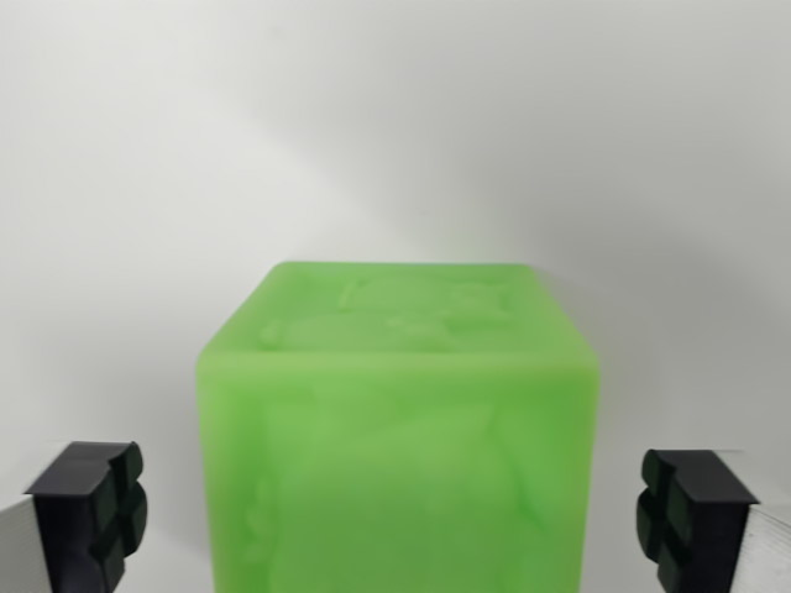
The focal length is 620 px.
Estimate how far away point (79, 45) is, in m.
0.119
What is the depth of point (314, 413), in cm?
8.6
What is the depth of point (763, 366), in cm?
13.7
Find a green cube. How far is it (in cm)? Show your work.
Position in the image: (399, 410)
Opposite edges: (202, 428), (593, 428)
Size in pixels = 593 − 202 = 391 px
Actual size ≈ 5.5 cm
Distance from the camera = focal length × actual size / size in pixels = 620 × 5.5 / 391 = 8.7 cm
